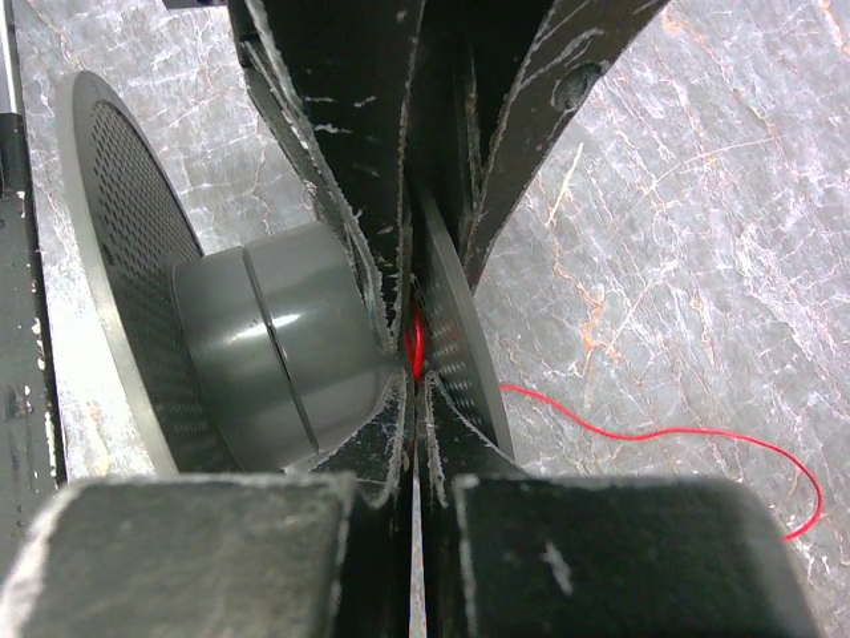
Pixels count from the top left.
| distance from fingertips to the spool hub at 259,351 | 1.8 inches |
